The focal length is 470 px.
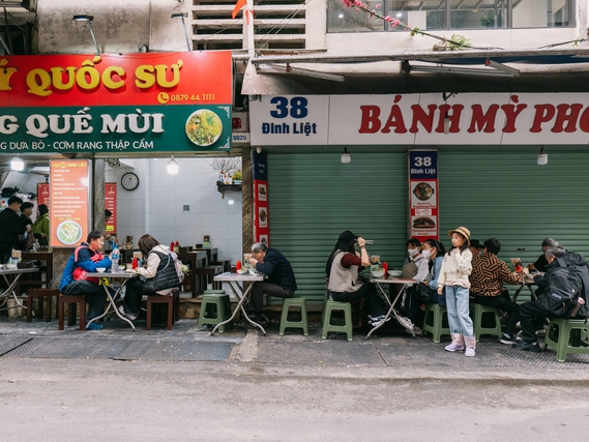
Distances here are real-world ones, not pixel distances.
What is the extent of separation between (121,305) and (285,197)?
11.9 feet

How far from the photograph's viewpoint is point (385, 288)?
852 centimetres

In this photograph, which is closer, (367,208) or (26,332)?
(26,332)

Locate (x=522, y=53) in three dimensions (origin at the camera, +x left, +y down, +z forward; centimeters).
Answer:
(-317, -233, 657)

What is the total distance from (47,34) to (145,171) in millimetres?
5573

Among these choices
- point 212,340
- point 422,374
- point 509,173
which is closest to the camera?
point 422,374

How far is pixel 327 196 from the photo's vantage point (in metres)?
8.94

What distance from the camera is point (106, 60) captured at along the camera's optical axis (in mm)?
8209

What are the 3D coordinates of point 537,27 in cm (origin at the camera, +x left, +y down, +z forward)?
(-431, -343, 838)

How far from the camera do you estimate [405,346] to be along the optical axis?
6.99 m

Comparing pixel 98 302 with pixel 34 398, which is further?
pixel 98 302

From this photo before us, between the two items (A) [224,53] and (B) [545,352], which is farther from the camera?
(A) [224,53]

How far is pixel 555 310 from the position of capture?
6.19 meters

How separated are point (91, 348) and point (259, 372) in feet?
8.51

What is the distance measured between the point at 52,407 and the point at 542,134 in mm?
8303

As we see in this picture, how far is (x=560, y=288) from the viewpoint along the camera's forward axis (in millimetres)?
6132

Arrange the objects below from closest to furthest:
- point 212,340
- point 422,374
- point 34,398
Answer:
point 34,398 < point 422,374 < point 212,340

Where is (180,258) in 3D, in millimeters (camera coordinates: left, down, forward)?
(2308, 756, 9534)

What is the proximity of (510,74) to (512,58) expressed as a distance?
0.48 metres

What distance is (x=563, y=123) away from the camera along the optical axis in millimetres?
8143

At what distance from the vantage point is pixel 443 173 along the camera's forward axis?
8946 millimetres

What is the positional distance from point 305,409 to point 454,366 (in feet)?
8.02

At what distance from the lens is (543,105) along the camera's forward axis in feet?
26.5
